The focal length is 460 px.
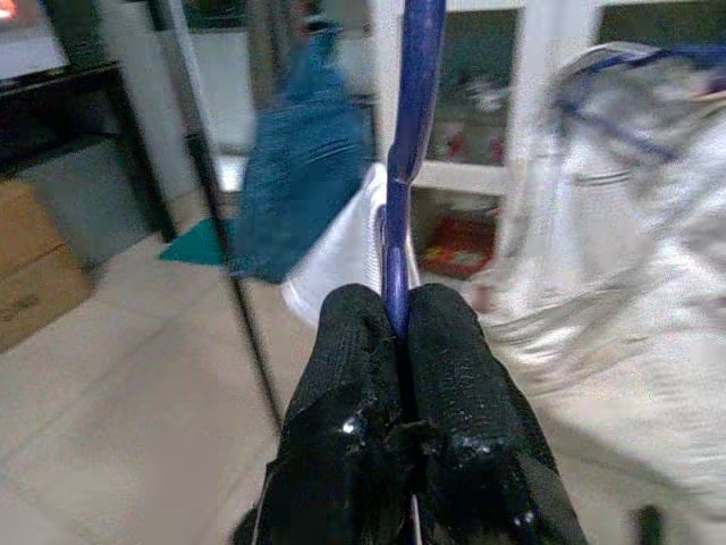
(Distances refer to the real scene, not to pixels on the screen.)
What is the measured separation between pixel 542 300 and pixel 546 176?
12.5 cm

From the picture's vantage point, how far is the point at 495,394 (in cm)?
6.4

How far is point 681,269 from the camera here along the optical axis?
1.136ft

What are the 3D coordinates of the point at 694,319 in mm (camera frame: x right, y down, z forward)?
(252, 39, 348)

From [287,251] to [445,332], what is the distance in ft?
1.167

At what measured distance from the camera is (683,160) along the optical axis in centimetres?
32.5

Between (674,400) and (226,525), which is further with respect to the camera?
(226,525)

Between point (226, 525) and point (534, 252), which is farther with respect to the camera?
point (226, 525)

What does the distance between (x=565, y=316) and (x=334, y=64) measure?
0.982 ft

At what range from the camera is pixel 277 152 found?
38.7cm

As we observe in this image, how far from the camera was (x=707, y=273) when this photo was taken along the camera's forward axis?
0.335 m

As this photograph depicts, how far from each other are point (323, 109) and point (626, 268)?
0.281 metres

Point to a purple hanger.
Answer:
(407, 159)

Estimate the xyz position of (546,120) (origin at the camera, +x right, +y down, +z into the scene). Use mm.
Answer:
(182, -145, 454)

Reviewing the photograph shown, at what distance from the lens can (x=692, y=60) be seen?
0.349 metres

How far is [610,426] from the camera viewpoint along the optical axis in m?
0.414

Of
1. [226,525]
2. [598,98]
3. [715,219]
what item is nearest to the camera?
[715,219]

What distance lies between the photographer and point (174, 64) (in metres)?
0.515
